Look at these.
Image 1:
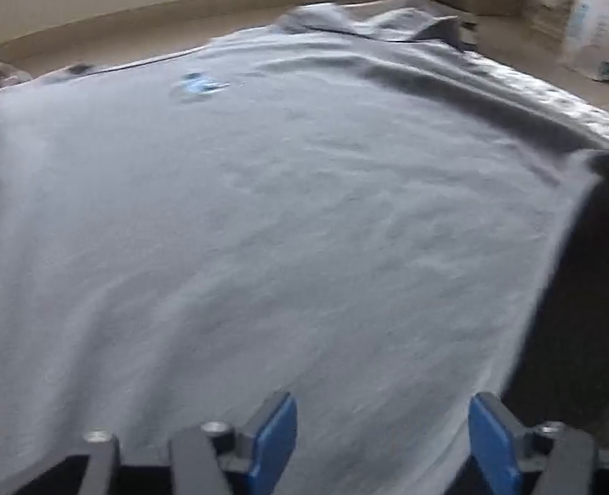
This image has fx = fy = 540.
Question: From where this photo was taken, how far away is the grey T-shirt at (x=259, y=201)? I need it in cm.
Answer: The grey T-shirt at (x=259, y=201) sits about 31.0 cm away.

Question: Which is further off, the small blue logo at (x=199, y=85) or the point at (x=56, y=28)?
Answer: The more distant is the point at (x=56, y=28).

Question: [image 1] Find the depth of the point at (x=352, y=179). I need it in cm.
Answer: Depth: 32.7 cm.

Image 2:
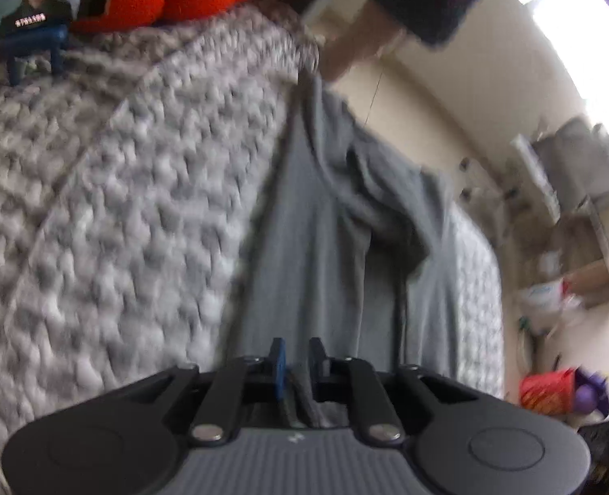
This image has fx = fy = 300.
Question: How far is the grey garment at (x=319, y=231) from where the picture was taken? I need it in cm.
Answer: The grey garment at (x=319, y=231) sits about 25.9 cm away.

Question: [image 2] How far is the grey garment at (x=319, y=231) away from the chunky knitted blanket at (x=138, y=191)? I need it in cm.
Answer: 15.1 cm or so.

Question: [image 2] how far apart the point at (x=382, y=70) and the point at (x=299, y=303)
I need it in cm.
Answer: roughly 189.4 cm

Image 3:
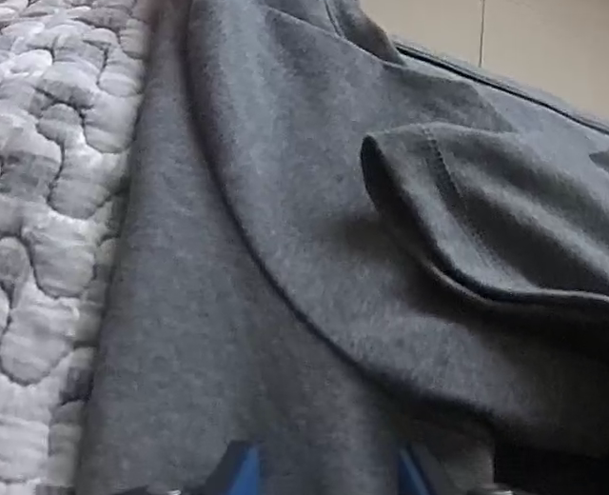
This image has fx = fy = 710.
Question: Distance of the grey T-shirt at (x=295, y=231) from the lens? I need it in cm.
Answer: It's about 21.0 cm away.

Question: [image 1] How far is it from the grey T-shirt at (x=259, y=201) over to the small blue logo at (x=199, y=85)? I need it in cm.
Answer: My estimate is 20.0 cm.

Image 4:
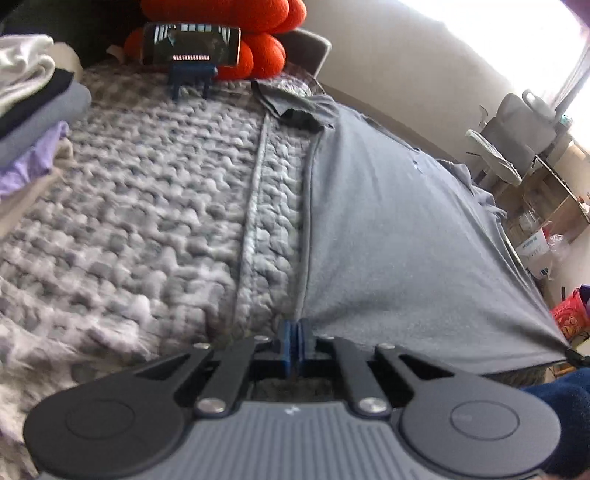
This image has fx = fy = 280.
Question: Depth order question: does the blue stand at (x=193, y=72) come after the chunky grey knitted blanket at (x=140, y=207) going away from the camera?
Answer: Yes.

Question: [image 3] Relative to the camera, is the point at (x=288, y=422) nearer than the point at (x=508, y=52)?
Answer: Yes.

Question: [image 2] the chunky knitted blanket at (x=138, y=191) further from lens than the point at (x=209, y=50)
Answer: No.

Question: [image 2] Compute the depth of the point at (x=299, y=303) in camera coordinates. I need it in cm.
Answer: Close to 22.3 cm.

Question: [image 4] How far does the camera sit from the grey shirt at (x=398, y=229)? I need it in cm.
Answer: The depth is 30.6 cm.

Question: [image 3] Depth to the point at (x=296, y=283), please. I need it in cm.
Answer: 19.6 cm, roughly.

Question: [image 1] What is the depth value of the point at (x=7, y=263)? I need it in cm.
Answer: 27.0 cm or so.

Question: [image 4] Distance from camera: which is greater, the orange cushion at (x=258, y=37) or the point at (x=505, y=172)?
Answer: The point at (x=505, y=172) is farther.

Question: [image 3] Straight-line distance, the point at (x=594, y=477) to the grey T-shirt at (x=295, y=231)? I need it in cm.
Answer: approx 11.2 cm

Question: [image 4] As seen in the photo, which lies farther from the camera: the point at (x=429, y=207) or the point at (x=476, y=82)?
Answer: It would be the point at (x=476, y=82).

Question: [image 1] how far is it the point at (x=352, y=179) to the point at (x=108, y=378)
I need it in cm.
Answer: Roughly 18.6 cm in a straight line.

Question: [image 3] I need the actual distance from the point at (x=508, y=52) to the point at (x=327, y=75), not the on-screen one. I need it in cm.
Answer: The distance is about 98.7 cm.

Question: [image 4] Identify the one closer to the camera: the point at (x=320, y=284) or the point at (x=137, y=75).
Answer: The closer one is the point at (x=320, y=284).

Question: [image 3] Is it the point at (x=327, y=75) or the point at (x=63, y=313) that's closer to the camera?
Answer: The point at (x=63, y=313), it seems.

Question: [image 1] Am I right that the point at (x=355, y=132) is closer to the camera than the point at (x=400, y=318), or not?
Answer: No.

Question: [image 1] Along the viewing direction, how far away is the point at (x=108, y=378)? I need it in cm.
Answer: 21.3 cm or so.

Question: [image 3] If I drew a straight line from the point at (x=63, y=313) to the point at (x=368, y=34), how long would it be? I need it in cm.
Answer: Estimated: 17.9 cm.

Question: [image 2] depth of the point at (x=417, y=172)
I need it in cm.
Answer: The depth is 40.2 cm.

